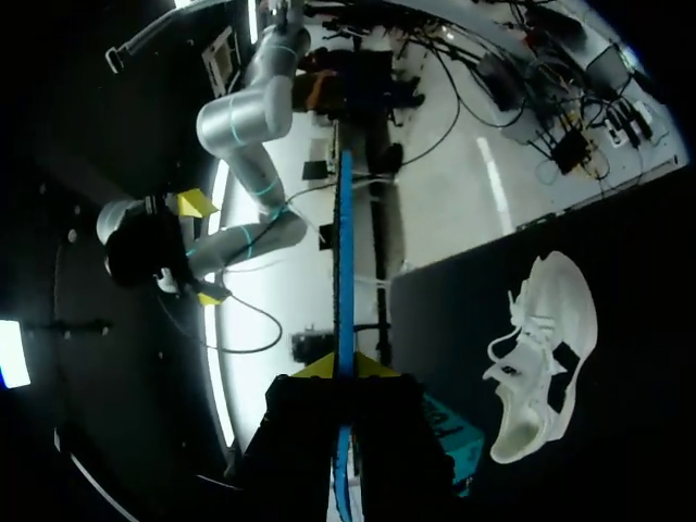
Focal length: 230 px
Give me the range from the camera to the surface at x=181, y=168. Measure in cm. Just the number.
278.6
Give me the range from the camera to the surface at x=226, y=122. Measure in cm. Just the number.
30.8
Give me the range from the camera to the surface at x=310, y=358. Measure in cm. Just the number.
266.0
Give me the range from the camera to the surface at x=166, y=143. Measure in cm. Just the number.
219.0
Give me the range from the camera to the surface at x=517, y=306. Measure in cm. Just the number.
22.3
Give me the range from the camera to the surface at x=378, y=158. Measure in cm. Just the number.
329.8
